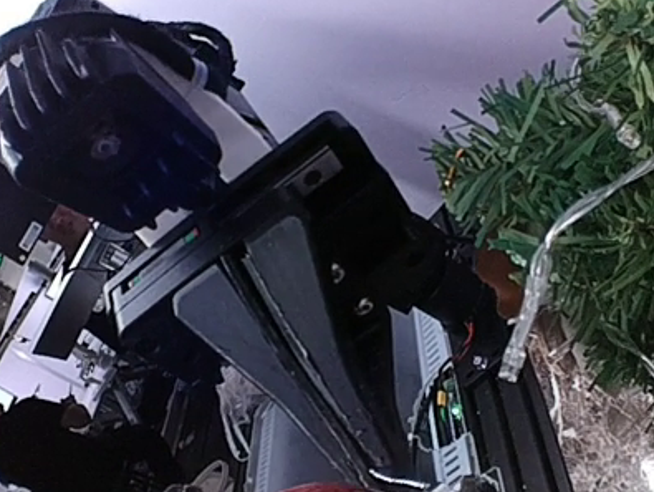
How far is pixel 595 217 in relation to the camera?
118 mm

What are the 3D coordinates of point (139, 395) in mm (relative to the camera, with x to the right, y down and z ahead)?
(-1249, 1002, 3579)

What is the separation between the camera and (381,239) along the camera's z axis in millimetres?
197

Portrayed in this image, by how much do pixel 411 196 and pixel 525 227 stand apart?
1.992ft

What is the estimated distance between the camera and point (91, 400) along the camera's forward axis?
134.84 inches

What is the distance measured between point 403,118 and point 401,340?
272 mm

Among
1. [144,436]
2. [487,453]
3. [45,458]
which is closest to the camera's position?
[487,453]

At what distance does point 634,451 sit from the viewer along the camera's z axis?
1.087 ft

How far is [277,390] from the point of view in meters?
0.146

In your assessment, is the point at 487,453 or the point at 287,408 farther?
the point at 487,453

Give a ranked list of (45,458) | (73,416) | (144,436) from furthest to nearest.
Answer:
(144,436)
(73,416)
(45,458)

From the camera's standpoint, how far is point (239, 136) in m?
0.208

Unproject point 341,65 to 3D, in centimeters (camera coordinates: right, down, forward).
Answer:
(1.8, -21.4, 65.0)

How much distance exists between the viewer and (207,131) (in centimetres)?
13.2

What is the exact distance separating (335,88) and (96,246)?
0.538 metres

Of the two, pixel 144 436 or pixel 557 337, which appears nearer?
pixel 557 337

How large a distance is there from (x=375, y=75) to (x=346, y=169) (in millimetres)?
510

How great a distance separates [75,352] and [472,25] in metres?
3.666

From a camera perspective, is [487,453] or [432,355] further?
[432,355]

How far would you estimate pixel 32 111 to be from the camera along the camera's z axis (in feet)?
0.325

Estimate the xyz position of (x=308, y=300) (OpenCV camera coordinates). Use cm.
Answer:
(-0.5, 1.4, 14.9)

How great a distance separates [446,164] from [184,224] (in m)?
0.085

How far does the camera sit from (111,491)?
2.550 metres
